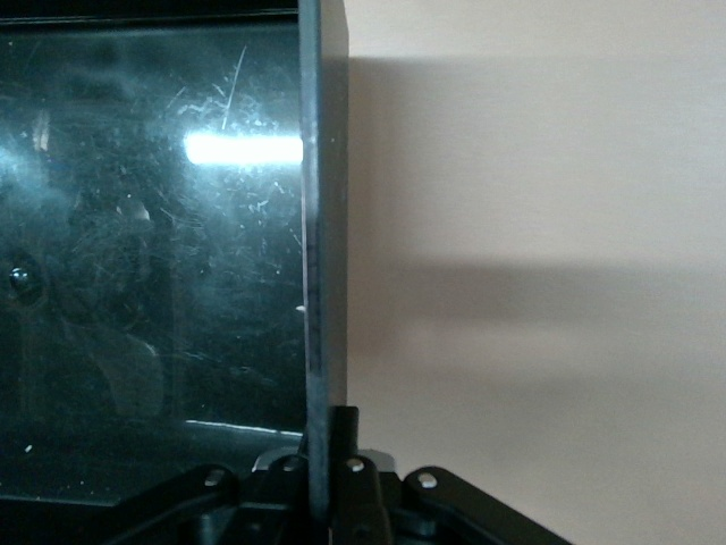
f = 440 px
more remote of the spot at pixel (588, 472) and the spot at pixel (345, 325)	the spot at pixel (588, 472)
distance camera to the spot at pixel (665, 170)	8.5 inches
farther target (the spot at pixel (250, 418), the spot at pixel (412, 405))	the spot at pixel (412, 405)
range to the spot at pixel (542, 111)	8.5 inches
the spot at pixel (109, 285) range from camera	8.0 inches
